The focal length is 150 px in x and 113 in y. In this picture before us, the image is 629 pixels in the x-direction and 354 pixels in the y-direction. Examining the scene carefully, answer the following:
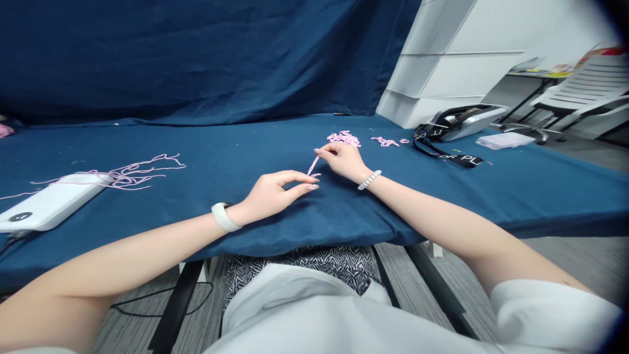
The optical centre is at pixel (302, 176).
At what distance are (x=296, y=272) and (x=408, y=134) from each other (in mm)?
628

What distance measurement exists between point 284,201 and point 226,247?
4.86 inches

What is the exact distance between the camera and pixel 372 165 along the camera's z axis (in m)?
0.401

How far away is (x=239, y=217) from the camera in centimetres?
21.1

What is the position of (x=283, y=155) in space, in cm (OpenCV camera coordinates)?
(-5.1, -7.5, 41.9)

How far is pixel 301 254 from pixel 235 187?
263 mm

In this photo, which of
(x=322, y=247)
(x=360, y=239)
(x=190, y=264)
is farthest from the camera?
(x=322, y=247)

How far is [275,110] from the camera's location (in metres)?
0.624

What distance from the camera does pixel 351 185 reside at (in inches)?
12.60

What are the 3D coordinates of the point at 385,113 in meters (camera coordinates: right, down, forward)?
(0.357, -0.361, 0.663)

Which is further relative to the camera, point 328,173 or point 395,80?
point 395,80

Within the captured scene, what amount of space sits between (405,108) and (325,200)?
1.817 ft

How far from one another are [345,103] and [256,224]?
71.1 centimetres

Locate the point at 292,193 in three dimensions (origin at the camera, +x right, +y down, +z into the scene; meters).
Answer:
(-0.014, 0.032, 0.223)

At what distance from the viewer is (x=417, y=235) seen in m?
0.255

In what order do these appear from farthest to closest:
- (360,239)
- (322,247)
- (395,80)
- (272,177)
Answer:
(395,80)
(322,247)
(360,239)
(272,177)

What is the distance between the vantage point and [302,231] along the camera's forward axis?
0.794 ft

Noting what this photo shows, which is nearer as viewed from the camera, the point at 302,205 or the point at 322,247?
the point at 302,205

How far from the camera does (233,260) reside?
40.4 centimetres

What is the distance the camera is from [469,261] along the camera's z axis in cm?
20.2

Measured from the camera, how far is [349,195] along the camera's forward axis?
29.9cm

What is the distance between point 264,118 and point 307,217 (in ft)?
1.947
